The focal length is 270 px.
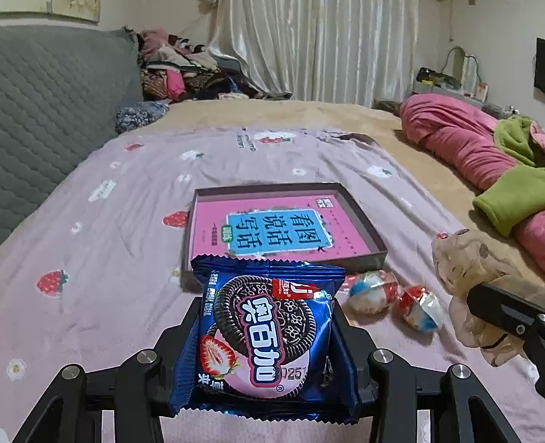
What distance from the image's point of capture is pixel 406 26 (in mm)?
2218

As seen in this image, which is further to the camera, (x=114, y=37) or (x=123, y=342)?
(x=114, y=37)

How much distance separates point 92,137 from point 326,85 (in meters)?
2.360

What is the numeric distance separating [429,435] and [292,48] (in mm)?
2844

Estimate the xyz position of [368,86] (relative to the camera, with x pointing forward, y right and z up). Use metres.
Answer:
(2.620, 1.062, 1.501)

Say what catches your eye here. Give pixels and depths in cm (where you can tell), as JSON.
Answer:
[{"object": "pink book", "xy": [272, 227], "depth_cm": 47.6}, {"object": "blue Oreo cookie packet", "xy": [268, 341], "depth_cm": 9.0}, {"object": "shallow grey box", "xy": [373, 236], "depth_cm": 43.6}, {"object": "grey quilted headboard", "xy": [9, 117]}]

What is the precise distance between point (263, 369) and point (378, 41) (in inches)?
127.38

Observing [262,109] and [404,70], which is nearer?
[262,109]

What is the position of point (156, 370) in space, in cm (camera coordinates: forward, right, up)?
(6.7, -3.4, -4.4)

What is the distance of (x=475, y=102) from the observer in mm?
1932

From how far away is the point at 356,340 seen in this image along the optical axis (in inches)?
3.33

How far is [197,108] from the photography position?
137.2cm

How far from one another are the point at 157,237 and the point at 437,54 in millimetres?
3670

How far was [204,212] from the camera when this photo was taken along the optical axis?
505mm

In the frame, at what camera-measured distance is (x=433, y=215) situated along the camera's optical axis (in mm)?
529

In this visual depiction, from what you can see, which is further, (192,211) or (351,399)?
(192,211)

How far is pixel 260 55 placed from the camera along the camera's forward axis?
225.7 cm

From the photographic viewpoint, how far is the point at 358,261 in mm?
384
